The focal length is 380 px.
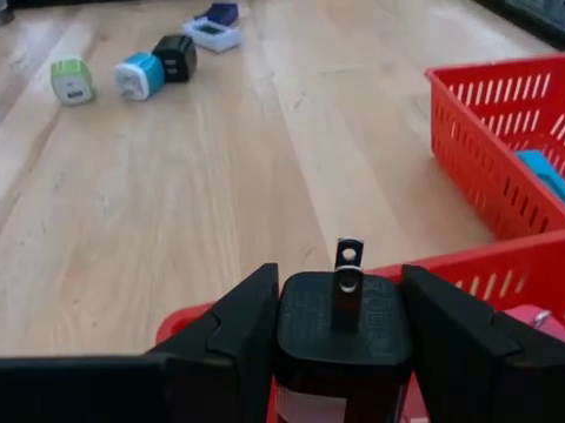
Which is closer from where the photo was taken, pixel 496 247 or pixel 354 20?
pixel 496 247

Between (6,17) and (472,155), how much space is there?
0.60 meters

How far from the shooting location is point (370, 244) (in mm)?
209

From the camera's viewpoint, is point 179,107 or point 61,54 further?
point 61,54

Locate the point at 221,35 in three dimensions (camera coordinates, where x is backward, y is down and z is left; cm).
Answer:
(-41.0, -18.8, 6.4)

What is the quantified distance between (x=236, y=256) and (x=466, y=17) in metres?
0.46

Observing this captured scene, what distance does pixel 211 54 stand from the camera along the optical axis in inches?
16.31

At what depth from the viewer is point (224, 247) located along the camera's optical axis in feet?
0.71

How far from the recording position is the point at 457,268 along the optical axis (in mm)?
129

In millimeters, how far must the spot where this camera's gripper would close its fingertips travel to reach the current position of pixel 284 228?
115

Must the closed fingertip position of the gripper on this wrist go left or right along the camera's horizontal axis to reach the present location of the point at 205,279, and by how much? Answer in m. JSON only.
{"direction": "left", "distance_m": 0.055}

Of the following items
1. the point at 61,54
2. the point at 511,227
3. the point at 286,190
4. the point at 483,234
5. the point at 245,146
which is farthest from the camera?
the point at 61,54

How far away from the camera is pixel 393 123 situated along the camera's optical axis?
29.8 cm

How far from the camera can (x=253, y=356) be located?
0.228 ft

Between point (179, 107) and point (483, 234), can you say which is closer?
point (483, 234)

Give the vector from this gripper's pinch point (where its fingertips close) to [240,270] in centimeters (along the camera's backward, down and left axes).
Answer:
(-9.3, 1.2, 3.7)

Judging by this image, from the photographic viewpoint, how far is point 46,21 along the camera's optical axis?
0.52 m

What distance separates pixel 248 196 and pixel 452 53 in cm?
29.4

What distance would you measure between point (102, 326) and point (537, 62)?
299mm

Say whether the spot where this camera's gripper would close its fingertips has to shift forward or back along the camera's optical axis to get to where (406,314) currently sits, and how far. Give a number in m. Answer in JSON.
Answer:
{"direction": "back", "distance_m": 0.019}

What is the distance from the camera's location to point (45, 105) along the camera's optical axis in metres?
0.35

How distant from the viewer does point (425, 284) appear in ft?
0.28

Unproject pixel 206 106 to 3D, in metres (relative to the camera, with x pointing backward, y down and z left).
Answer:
(-0.334, -0.091, 0.065)

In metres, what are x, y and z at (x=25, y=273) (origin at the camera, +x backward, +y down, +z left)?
(-0.210, 0.033, 0.138)

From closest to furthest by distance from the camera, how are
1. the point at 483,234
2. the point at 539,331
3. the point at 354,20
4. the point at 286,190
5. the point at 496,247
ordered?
the point at 539,331 < the point at 496,247 < the point at 483,234 < the point at 286,190 < the point at 354,20

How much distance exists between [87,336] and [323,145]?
0.627ft

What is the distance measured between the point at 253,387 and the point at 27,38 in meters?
0.56
